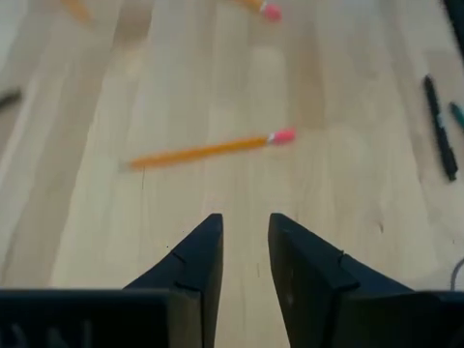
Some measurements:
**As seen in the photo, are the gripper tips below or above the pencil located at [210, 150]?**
Below

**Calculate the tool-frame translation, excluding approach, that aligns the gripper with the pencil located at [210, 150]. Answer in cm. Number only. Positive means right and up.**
-1.9, -3.8

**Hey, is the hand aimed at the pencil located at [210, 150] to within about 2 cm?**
No

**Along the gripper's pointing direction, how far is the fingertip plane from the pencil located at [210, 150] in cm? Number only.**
25.1

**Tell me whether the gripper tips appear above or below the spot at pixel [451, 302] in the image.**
Above

